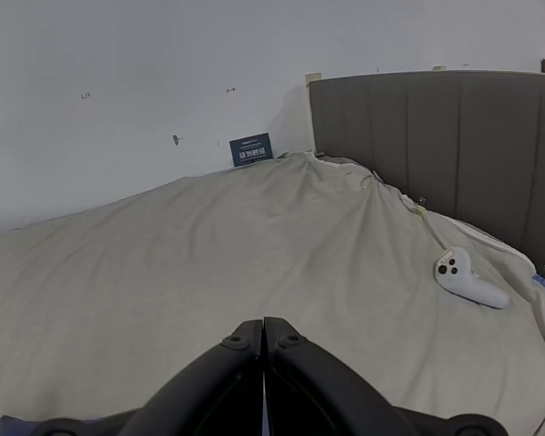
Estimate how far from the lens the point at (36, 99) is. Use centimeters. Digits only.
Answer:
90.1
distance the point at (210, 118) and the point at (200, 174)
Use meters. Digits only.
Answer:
0.249
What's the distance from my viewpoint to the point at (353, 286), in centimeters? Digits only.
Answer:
44.5
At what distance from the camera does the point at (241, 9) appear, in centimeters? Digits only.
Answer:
100.7
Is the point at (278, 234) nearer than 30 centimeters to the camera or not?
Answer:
No
